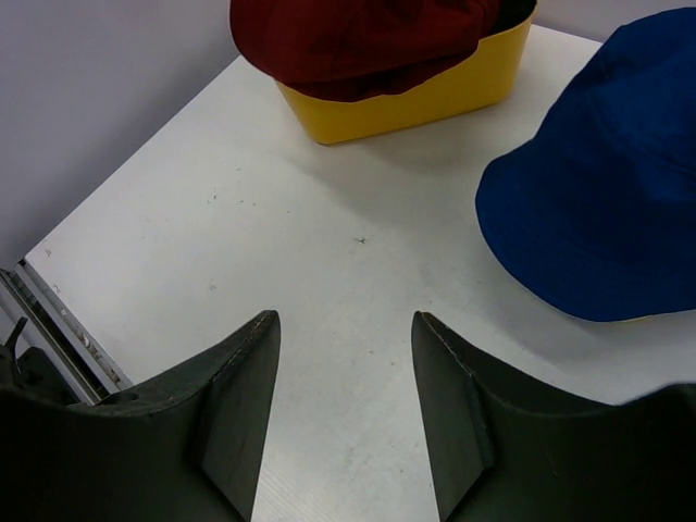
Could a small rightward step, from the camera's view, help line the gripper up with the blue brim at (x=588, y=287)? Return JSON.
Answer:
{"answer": "yes"}
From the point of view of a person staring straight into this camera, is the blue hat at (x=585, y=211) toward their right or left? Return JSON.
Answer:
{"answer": "left"}
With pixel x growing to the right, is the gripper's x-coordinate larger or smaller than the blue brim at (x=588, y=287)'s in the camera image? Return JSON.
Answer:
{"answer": "smaller"}
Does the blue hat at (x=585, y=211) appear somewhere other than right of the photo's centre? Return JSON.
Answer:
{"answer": "no"}
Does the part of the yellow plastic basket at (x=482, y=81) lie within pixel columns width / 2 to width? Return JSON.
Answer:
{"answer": "yes"}
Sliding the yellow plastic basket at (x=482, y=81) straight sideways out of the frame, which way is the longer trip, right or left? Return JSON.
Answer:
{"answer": "left"}
